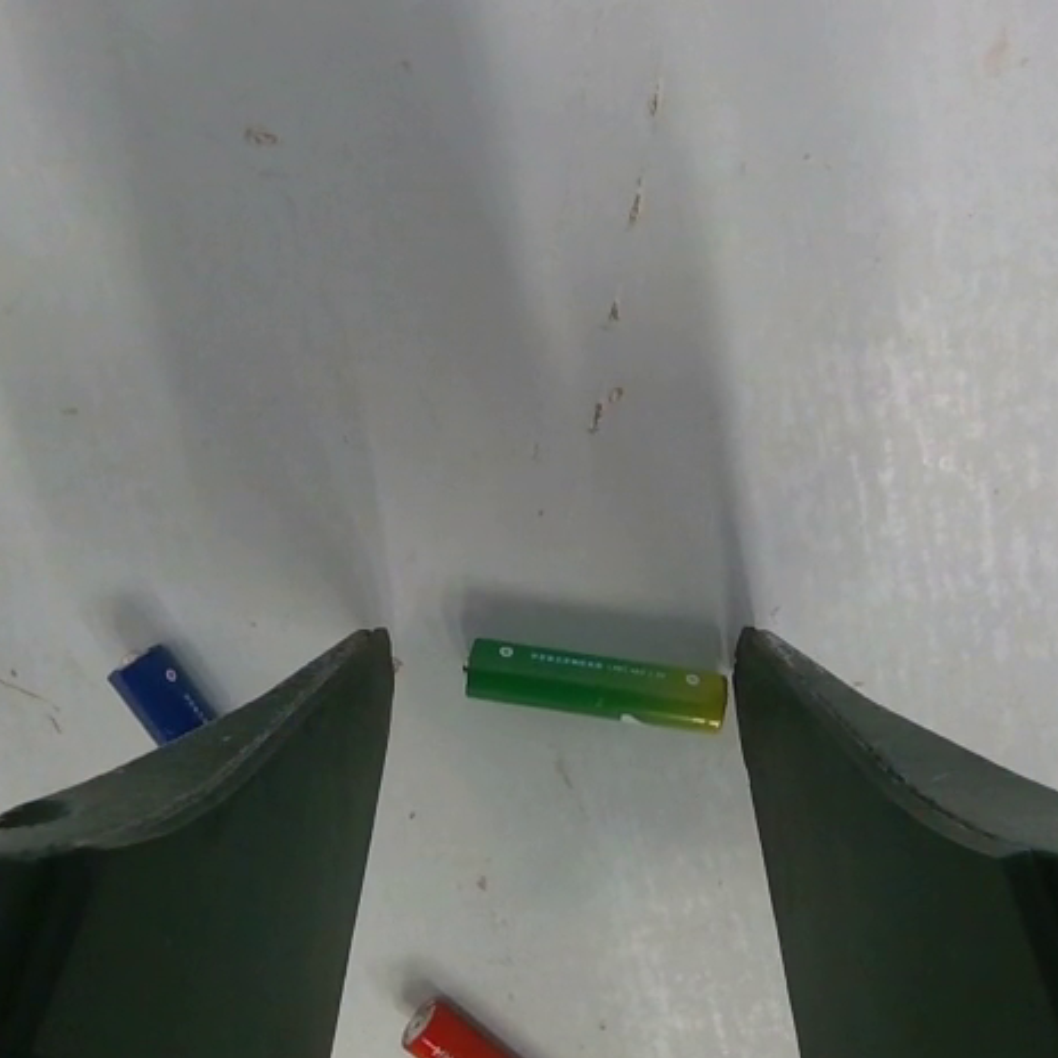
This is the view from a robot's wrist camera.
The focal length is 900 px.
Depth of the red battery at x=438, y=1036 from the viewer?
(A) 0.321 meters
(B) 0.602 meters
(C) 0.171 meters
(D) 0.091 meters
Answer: (C) 0.171 meters
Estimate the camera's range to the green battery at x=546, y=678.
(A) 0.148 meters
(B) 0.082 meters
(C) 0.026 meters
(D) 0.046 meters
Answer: (A) 0.148 meters
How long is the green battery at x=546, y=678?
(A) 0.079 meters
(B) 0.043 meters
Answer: (B) 0.043 meters
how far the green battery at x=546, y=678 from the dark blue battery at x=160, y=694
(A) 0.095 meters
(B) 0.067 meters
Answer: (B) 0.067 meters
